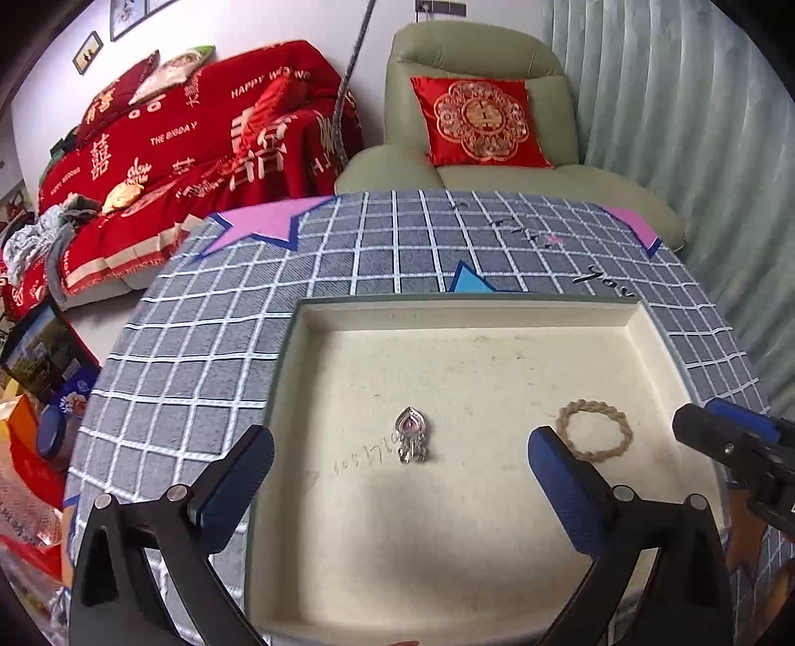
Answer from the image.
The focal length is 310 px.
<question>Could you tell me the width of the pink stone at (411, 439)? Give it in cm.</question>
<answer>approximately 2.0 centimeters</answer>
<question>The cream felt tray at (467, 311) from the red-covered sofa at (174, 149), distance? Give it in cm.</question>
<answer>approximately 163.4 centimeters</answer>
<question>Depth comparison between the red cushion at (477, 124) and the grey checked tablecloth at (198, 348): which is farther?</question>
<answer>the red cushion</answer>
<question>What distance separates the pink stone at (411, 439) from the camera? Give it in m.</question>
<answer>approximately 0.168 meters</answer>
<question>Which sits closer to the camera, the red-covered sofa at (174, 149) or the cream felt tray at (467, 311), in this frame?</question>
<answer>the cream felt tray</answer>
